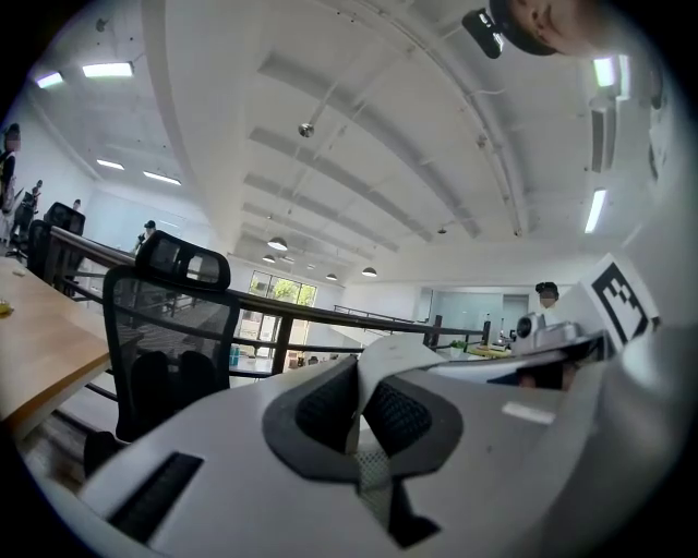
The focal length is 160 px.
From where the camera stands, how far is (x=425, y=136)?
199.4 cm

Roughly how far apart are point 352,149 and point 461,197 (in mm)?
2521

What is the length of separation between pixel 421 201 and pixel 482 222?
1.76 m

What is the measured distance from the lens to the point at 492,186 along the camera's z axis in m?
2.40

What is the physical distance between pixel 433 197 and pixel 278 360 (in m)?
4.17

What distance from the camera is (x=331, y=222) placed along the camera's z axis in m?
5.22

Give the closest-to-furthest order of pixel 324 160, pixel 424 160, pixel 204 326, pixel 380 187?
1. pixel 204 326
2. pixel 424 160
3. pixel 324 160
4. pixel 380 187

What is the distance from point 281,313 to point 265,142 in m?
3.61

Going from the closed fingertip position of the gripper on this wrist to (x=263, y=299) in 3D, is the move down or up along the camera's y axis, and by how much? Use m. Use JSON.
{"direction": "down", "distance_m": 0.052}

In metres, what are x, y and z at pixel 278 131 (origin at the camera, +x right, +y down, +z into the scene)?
(-1.401, -2.801, 2.376)

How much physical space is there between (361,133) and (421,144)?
1.02 meters

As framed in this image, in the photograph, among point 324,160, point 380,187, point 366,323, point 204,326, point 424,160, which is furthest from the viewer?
point 380,187

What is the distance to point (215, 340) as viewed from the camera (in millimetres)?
532

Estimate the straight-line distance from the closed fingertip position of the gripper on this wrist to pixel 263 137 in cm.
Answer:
407.6

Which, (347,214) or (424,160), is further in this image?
(347,214)

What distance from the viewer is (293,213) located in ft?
16.10

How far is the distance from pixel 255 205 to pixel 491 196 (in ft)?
21.01

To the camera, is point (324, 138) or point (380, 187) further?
point (380, 187)

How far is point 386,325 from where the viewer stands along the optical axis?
1.21 metres

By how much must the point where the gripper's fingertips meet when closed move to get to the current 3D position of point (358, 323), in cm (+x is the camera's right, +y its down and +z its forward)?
(3.3, 25.0, 95.9)

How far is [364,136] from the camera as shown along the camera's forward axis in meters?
2.32

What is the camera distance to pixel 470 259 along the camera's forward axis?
4.37 meters

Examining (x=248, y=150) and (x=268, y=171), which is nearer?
(x=248, y=150)

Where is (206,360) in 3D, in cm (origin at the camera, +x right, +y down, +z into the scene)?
(-55.9, 31.9, 47.2)

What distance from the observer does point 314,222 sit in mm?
5331

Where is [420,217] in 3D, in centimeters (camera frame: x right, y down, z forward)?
(193.0, -170.3, 431.3)

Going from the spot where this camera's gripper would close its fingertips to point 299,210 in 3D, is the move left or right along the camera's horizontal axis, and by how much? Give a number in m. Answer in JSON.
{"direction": "left", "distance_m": 1.635}
